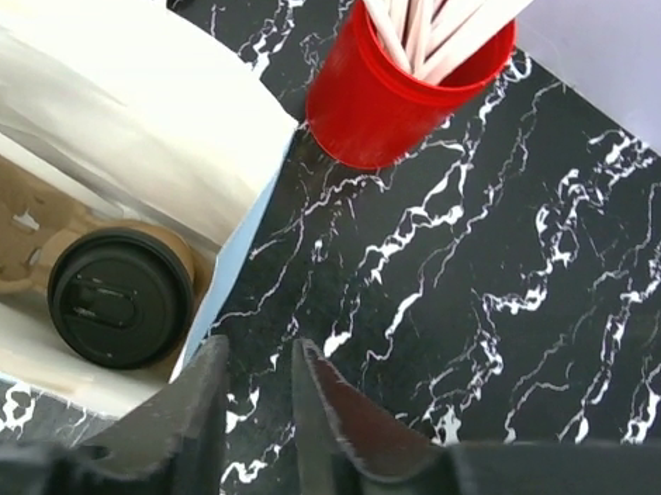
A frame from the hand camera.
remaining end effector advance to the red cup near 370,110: 264 mm
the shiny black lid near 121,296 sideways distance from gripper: left by 82 mm
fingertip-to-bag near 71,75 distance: 207 mm
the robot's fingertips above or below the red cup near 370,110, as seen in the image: below
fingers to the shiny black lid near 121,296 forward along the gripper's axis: 117 mm
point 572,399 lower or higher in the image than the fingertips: lower
